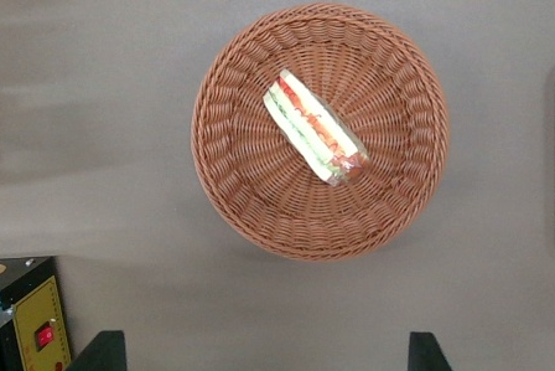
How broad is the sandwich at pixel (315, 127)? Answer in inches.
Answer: 2.1 inches
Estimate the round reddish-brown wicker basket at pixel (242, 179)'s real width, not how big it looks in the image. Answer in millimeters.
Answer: 292 millimeters
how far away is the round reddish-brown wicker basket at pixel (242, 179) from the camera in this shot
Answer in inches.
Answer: 23.5 inches
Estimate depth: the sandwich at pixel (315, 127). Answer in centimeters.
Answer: 50.2 centimeters
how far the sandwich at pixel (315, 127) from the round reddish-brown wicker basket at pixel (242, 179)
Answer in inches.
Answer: 5.6 inches
